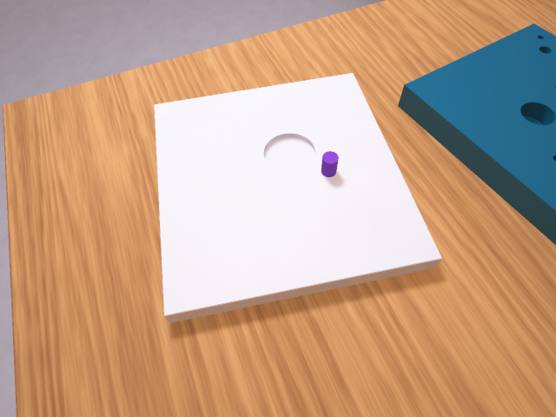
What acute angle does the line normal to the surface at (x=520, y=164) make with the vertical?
~0 deg
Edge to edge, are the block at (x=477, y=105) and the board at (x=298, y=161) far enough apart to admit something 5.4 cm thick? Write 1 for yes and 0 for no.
0
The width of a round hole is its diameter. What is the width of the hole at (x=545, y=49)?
~1.0 cm
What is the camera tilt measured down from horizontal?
~57 deg
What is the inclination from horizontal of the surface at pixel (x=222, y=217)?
~0 deg
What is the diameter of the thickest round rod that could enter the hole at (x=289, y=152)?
~4.0 cm
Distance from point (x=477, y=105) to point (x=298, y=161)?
~14.8 cm
